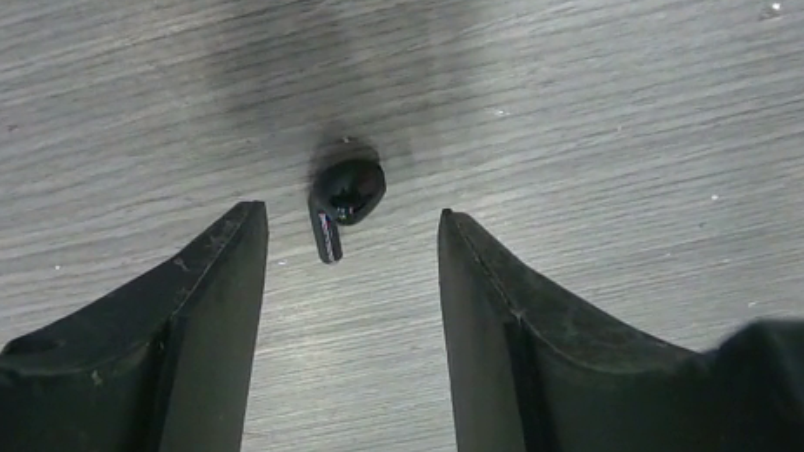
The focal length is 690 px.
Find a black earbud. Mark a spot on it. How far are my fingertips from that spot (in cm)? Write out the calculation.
Where the fingertips would meet: pixel (348, 218), depth ≈ 14.9 cm
Black earbud: pixel (345, 193), depth ≈ 15.5 cm
Ahead = object depth - fingertip depth = 15.5 - 14.9 = 0.6 cm
Right of the fingertips ≈ -0.1 cm
Down from the fingertips ≈ -0.5 cm
Straight-line distance = √(ahead² + right² + down²) = √(0.6² + (-0.1)² + (-0.5)²) = 0.8 cm
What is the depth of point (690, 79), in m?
0.15
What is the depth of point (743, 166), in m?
0.17
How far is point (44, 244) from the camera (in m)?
0.17
